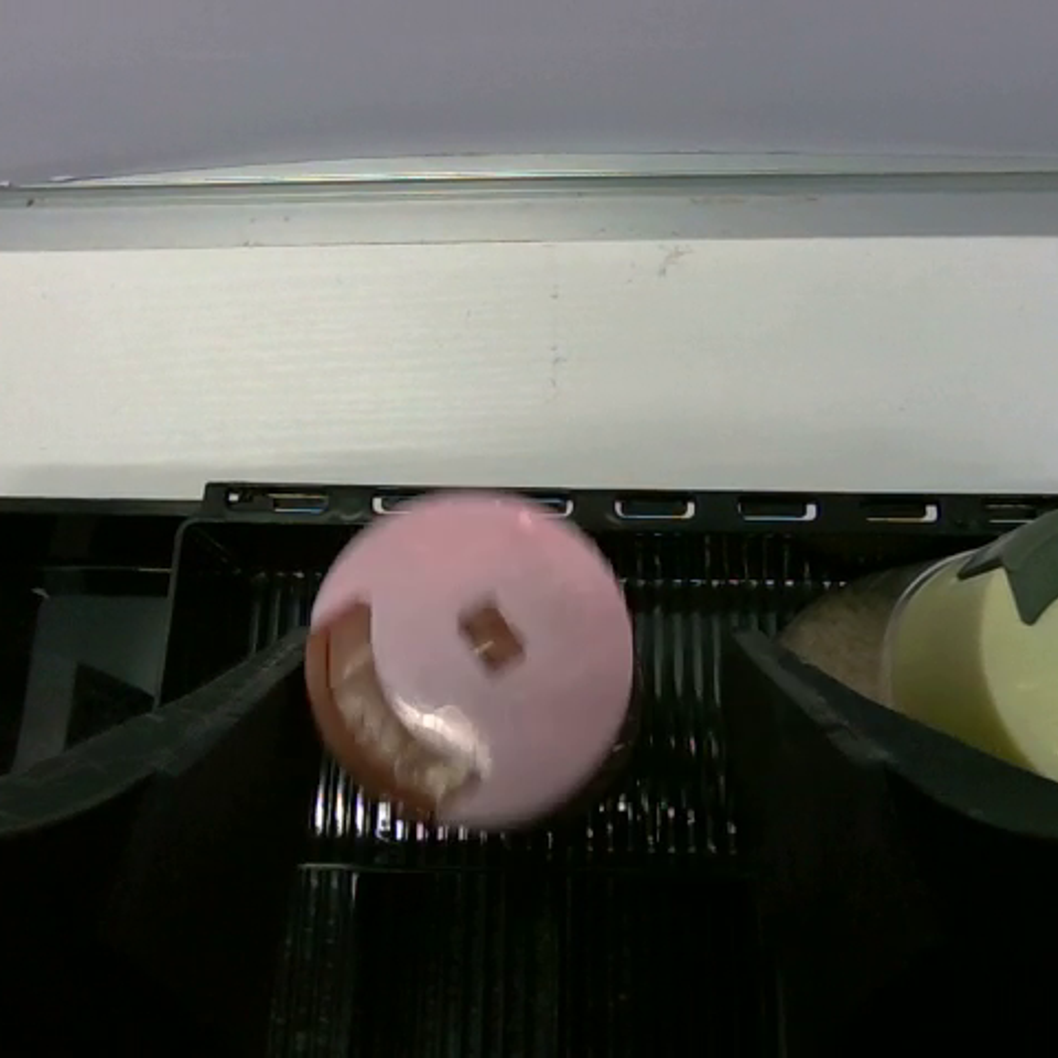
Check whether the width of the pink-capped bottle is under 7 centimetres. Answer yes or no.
yes
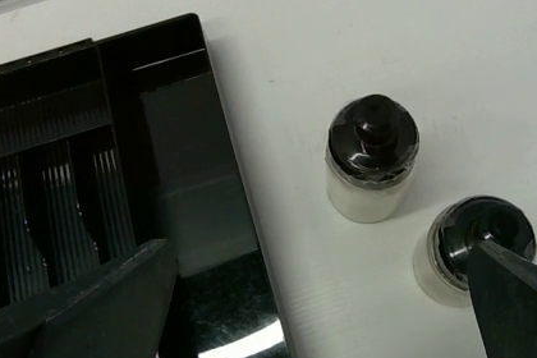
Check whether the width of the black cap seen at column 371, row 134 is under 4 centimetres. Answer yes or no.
no
